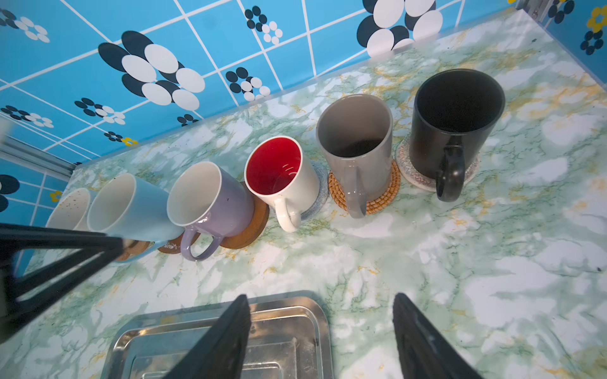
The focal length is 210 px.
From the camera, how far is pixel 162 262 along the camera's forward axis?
37.2 centimetres

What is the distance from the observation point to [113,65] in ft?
1.39

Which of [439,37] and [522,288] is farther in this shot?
[439,37]

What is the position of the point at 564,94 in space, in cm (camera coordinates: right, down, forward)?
(33.2, -11.4, 28.8)

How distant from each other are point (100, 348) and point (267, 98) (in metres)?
0.51

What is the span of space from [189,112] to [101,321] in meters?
0.42

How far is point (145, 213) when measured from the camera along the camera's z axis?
301mm

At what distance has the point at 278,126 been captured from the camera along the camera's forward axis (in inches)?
16.76

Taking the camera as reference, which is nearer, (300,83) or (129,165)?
(300,83)

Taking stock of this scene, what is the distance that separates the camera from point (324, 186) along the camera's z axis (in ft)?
1.09

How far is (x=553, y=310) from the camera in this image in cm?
20.8

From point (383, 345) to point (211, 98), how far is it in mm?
557

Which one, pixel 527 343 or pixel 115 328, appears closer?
pixel 527 343

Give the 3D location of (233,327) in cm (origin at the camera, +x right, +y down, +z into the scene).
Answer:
(-3.0, 4.7, 7.4)

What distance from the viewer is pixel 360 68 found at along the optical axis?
425mm

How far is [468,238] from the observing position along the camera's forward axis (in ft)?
0.83

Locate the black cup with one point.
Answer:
(456, 131)

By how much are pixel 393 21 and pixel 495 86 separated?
0.931ft
